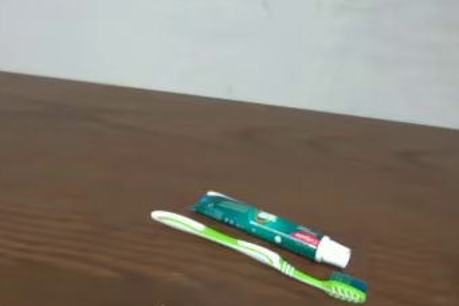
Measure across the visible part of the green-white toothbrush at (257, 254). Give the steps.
Real size ≈ 18.4 cm
Edges: (152, 215), (366, 295)
Apparent size = √((366 - 152)² + (295 - 215)²) = 228 px
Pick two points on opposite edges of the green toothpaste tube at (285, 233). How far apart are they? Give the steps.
Real size ≈ 13.9 cm
Edges: (201, 198), (348, 259)
Apparent size = √((348 - 201)² + (259 - 198)²) = 159 px
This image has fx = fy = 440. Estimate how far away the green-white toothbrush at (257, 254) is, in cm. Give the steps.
Distance from the camera = focal length × real size / apparent size = 440 × 18.4 / 228 = 35.5 cm
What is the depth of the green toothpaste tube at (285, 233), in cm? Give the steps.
Distance from the camera = focal length × real size / apparent size = 440 × 13.9 / 159 = 38.5 cm
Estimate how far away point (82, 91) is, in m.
0.585
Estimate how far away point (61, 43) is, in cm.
59.1
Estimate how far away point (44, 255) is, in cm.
32.7
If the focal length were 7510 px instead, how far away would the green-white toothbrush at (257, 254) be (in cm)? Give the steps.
Distance from the camera = focal length × real size / apparent size = 7510 × 18.4 / 228 = 606.1 cm
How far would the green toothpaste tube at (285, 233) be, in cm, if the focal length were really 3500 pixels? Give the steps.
Distance from the camera = focal length × real size / apparent size = 3500 × 13.9 / 159 = 306.0 cm
